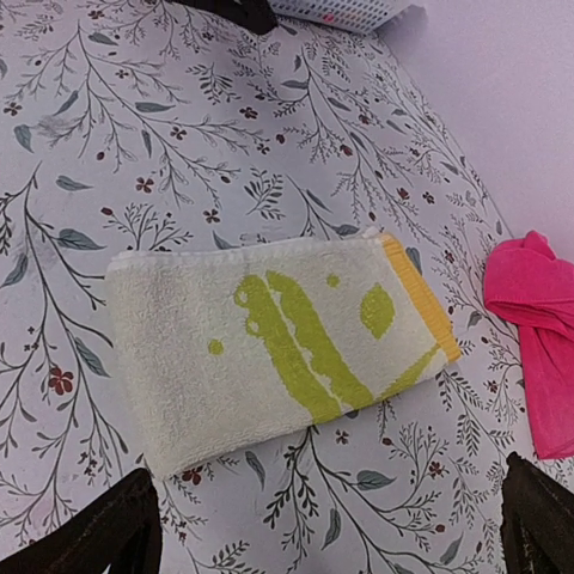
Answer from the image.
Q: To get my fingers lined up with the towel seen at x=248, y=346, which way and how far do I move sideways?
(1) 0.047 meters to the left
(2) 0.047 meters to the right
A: 1
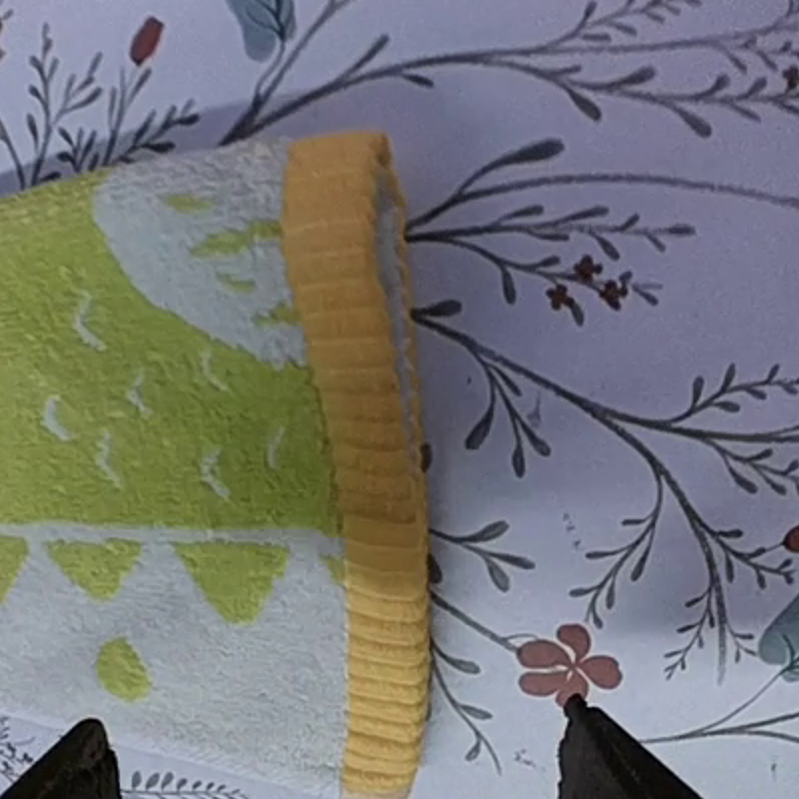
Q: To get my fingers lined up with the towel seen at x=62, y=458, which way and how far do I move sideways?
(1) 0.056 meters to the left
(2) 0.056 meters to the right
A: 1
